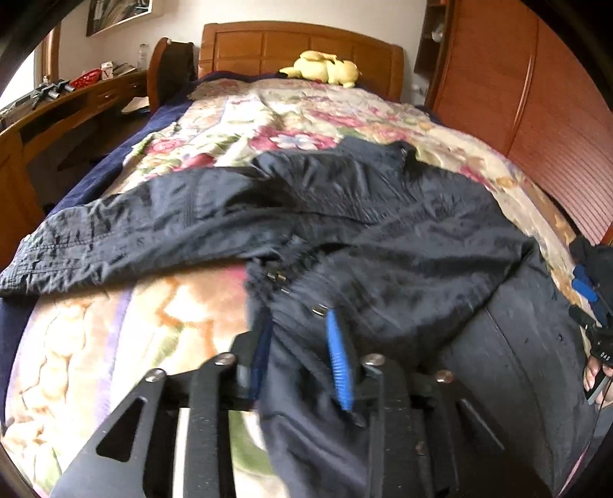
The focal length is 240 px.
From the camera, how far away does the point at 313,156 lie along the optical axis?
336mm

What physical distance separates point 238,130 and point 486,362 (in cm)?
61.7

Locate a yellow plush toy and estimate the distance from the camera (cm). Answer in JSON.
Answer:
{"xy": [326, 69], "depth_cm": 105.7}

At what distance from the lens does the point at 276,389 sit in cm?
13.6

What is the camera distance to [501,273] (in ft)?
0.717

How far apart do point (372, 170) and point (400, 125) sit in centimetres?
68.3

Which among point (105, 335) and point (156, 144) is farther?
point (156, 144)

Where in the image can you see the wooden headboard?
(299,46)

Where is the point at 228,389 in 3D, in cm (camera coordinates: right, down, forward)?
(-2.3, 4.4, 6.7)

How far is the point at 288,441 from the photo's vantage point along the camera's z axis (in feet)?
0.372

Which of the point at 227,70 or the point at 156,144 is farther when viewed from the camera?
the point at 227,70

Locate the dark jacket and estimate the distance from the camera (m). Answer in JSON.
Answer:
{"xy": [383, 238], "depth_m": 0.243}

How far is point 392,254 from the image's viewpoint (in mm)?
214

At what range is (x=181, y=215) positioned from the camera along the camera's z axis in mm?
226

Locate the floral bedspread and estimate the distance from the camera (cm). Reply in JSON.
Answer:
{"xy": [267, 122], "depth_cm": 51.9}

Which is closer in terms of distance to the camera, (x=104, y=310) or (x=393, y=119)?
(x=104, y=310)

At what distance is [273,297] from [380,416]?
133 millimetres

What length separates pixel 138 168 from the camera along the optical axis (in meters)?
0.345

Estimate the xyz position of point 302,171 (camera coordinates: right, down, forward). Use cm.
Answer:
(0.5, -12.0, 31.7)

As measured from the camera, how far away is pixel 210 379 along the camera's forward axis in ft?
0.215

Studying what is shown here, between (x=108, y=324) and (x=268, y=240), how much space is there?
0.572 ft

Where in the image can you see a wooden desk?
(57,111)
